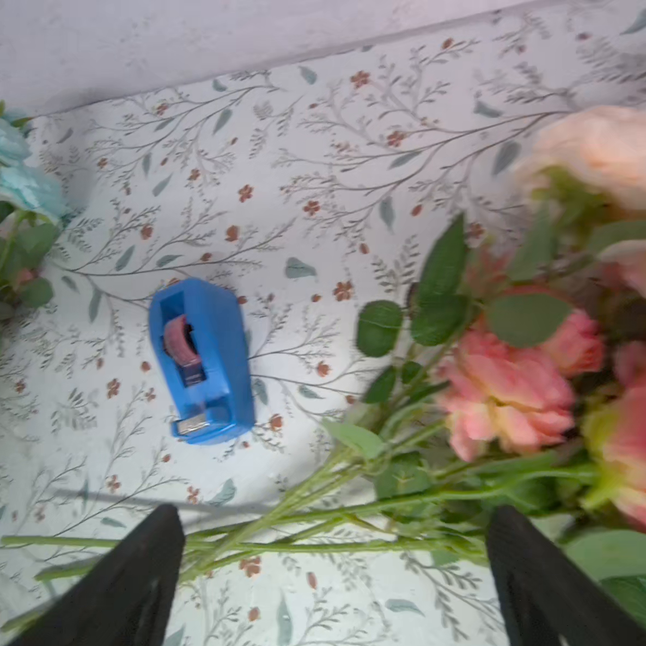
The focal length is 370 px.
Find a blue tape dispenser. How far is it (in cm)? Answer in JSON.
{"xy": [196, 332], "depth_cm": 27.3}
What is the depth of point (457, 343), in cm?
19.9
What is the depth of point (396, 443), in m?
0.221
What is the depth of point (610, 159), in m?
0.161
